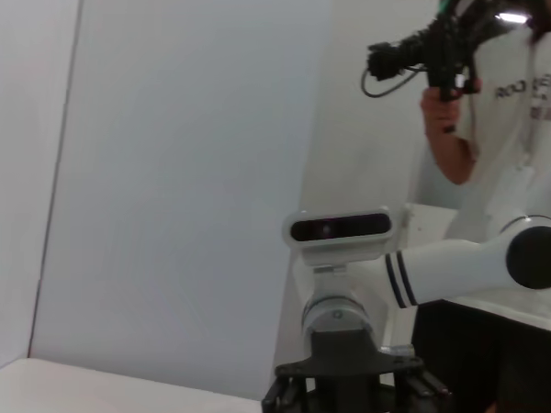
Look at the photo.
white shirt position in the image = <511, 106>
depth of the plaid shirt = plaid shirt not found
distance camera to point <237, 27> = 89.9 cm
